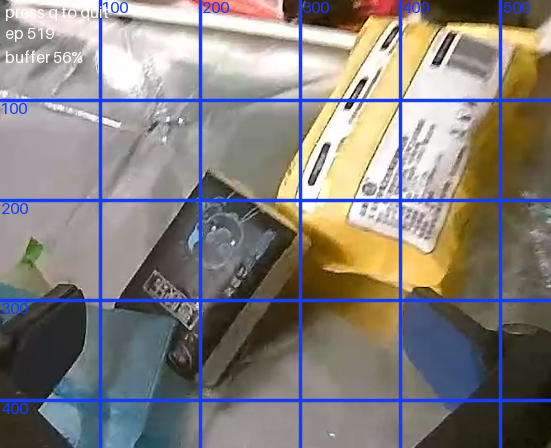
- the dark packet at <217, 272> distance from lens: 240 millimetres
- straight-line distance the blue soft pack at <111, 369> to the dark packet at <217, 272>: 55 millimetres
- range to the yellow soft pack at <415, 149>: 247 millimetres
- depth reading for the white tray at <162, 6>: 399 millimetres
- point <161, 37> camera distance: 392 millimetres
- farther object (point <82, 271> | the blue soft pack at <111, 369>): point <82, 271>
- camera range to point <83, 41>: 406 millimetres
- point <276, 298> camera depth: 276 millimetres
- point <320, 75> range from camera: 345 millimetres
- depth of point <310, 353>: 259 millimetres
